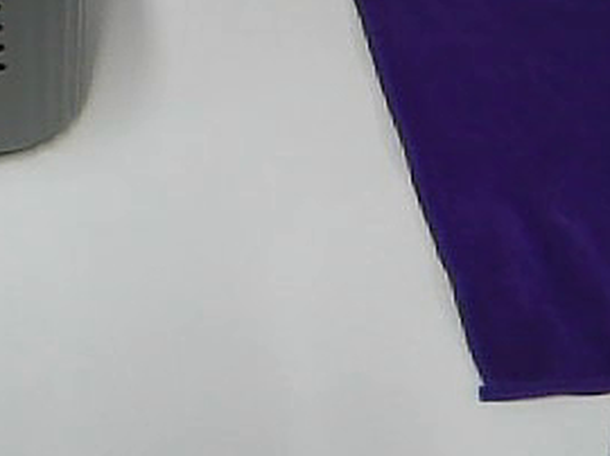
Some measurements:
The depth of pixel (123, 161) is 0.463 m.
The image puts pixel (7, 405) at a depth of 0.388 m.
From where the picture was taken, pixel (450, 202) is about 0.473 m away.
